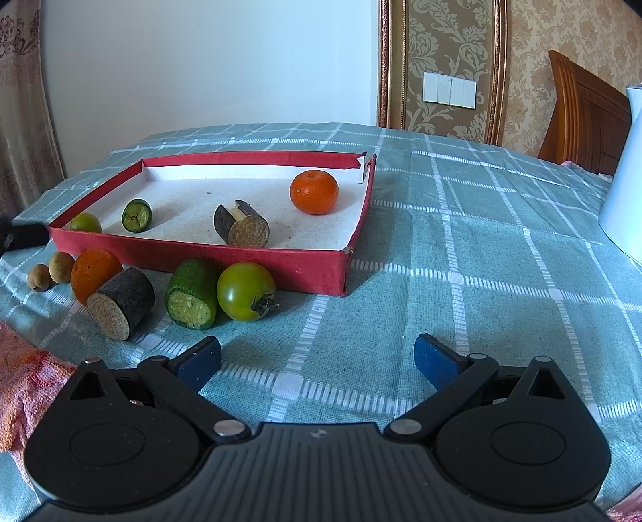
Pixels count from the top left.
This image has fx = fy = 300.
Length of the straight line joining the checked tablecloth at column 462, row 241 and pixel column 309, row 119, in metres?
0.75 m.
Identify whichever of the green tomato at column 246, row 291 and the checked tablecloth at column 462, row 241 lies farther from the camera.
The checked tablecloth.
Is the distance from the camera to pixel column 132, row 257 greater than the distance to the dark eggplant chunk at column 122, row 303?
Yes.
Which has the larger depth value, pixel column 209, row 89 or pixel column 314, row 233?
Pixel column 209, row 89.
Depth check: is pixel column 309, row 119 in front of pixel column 317, row 125 from the camera's point of view?
No.
